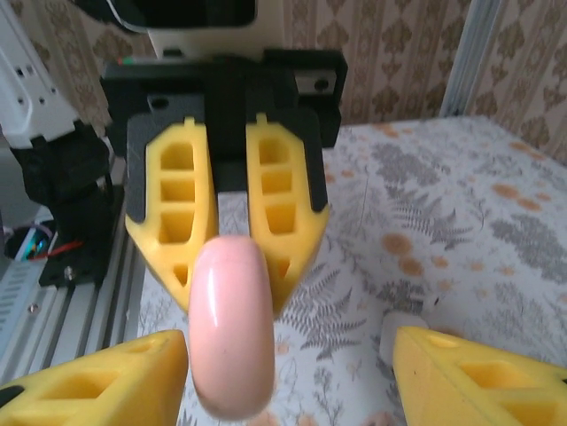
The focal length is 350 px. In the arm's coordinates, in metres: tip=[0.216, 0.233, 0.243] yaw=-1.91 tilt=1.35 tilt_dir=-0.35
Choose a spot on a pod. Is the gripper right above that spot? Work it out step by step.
Pod: at (232, 324)
Where the gripper would land: (290, 344)
Error right in the picture ~ -0.013 m
Error up in the picture ~ -0.005 m (measured parallel to the ground, though from here the point appears above the landing spot)
Picture right, in the arm's axes = (cos(yaw), sin(yaw)) = (cos(-1.91), sin(-1.91)) = (-0.333, -0.943)
Picture up, in the arm's axes = (-sin(yaw), cos(yaw)) = (0.943, -0.333)
Move = error right * picture right + error up * picture up = -0.013 * (-0.333, -0.943) + (-0.005) * (0.943, -0.333) = (0.000, 0.014) m
Goal = tip + move = (0.216, 0.233) + (0.000, 0.014) = (0.216, 0.247) m
Distance to move = sqrt(0.000**2 + 0.014**2) = 0.014 m
Lined up (within 0.02 m)? 0.014 < 0.02, so yes
